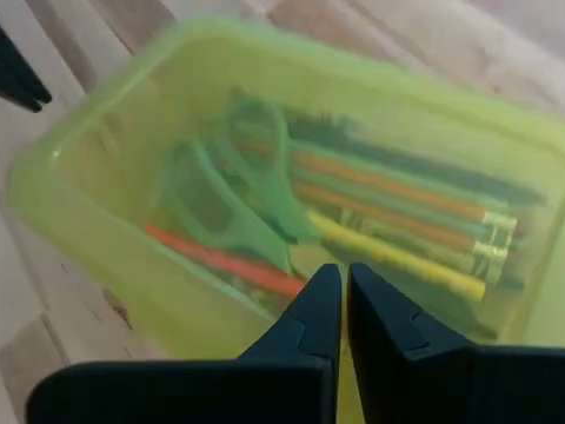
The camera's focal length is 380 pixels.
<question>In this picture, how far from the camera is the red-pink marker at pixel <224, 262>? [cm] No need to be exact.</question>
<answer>About 20 cm</answer>
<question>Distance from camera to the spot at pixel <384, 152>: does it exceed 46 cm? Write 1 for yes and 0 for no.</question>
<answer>0</answer>
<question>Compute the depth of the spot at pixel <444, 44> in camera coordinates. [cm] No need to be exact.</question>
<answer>About 21 cm</answer>
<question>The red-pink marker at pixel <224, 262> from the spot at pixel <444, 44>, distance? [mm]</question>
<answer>About 174 mm</answer>
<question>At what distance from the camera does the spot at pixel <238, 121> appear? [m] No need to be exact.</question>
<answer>About 0.22 m</answer>
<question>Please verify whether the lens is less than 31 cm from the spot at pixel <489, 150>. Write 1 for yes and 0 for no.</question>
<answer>1</answer>
